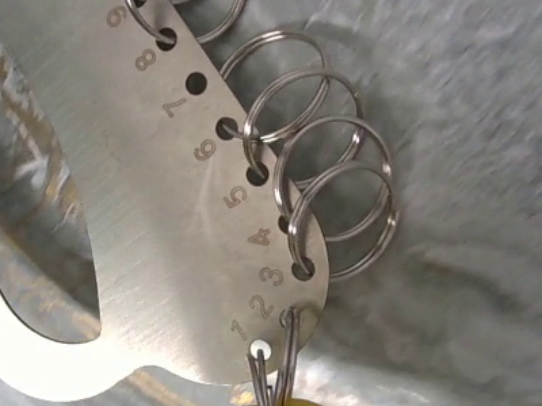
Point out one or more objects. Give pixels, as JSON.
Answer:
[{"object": "keyring", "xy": [248, 130]}]

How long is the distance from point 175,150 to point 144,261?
0.023 metres

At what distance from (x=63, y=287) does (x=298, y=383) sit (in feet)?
0.197

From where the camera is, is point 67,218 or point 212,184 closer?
point 212,184

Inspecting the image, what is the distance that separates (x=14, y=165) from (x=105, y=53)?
4.2 centimetres

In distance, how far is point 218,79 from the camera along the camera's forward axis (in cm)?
9.7

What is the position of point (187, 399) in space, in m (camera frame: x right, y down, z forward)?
(-0.019, 0.046, 0.121)

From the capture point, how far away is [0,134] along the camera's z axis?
12.2 centimetres

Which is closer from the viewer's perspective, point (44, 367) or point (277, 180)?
point (277, 180)

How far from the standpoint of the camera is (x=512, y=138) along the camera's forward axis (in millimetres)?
92

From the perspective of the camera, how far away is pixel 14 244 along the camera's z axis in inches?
5.00

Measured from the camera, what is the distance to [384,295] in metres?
0.103

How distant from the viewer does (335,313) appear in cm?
10.6

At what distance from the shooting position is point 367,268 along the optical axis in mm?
103

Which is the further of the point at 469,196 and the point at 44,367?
the point at 44,367

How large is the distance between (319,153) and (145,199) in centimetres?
3.4

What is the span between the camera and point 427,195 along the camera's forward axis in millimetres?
97

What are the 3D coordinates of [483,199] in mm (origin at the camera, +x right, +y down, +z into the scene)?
(38, -1, 95)
